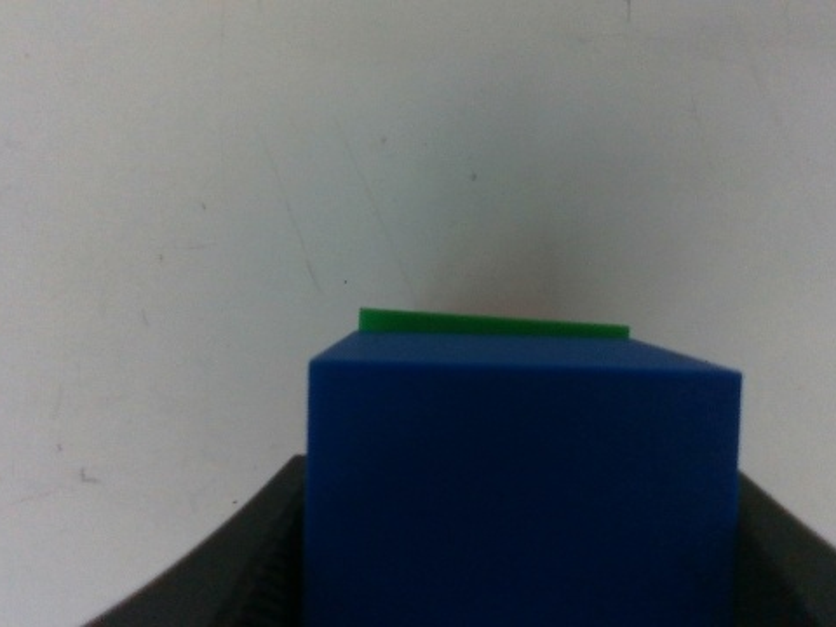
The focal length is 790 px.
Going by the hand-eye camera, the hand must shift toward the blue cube up.
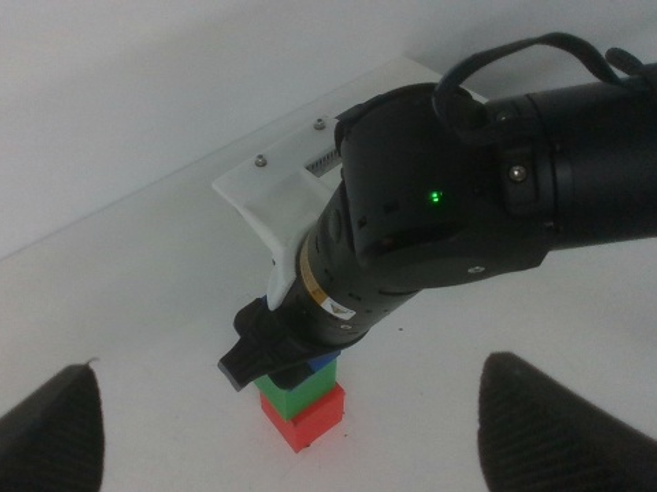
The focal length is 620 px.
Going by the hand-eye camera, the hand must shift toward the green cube down.
